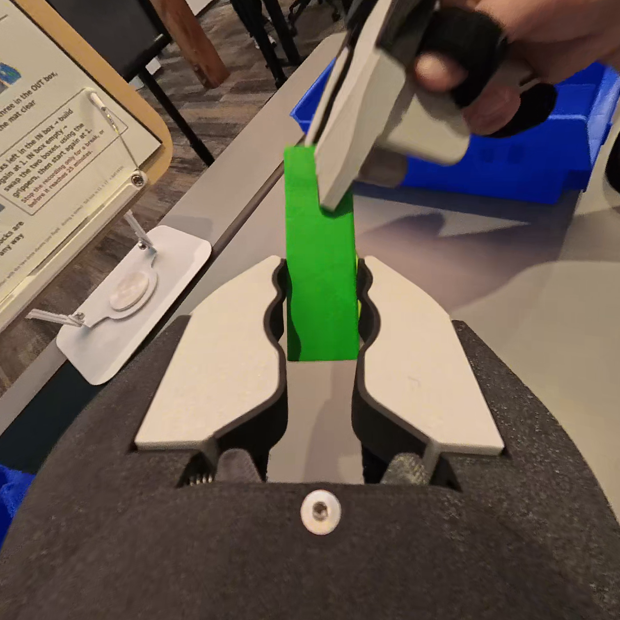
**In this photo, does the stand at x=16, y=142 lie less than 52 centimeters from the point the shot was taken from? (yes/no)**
yes

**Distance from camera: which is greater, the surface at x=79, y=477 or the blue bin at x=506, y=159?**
blue bin at x=506, y=159

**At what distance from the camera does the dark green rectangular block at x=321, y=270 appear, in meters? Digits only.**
0.13

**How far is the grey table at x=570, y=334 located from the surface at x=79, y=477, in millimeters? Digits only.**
302

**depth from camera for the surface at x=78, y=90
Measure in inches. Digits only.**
12

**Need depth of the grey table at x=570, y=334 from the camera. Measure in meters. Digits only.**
0.25

